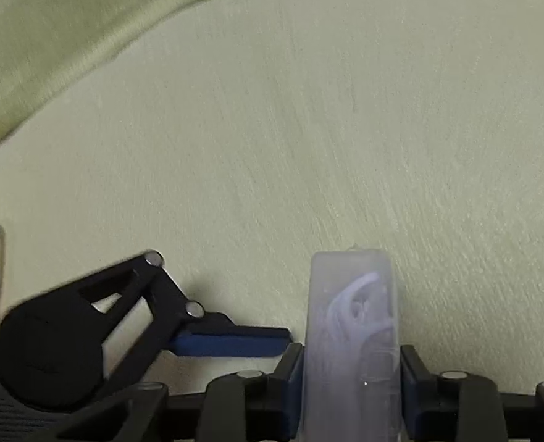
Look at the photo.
* **sensor-to-point at column 322, row 55 distance (mm):** 333
* **the point at column 141, row 31 vs the point at column 536, row 427 nearer:** point at column 536, row 427
* **the point at column 110, row 237 depth estimate (mm):** 307
* **distance from camera to the point at column 23, row 175 (mm):** 433
* **the point at column 365, row 30 camera depth (mm):** 332
* **the point at column 427, row 42 depth value (mm):** 292
* **real distance the point at column 322, row 55 to the point at column 365, row 30 (mm):** 40
